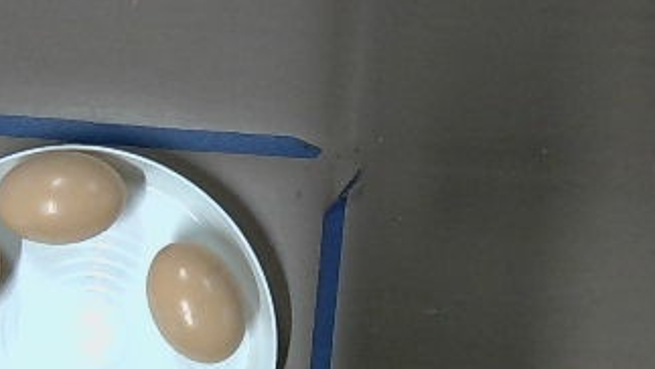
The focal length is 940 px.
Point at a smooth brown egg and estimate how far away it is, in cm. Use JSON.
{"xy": [195, 305], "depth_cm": 40.7}
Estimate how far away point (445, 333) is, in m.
0.446
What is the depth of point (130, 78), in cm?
43.2
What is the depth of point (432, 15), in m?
0.421
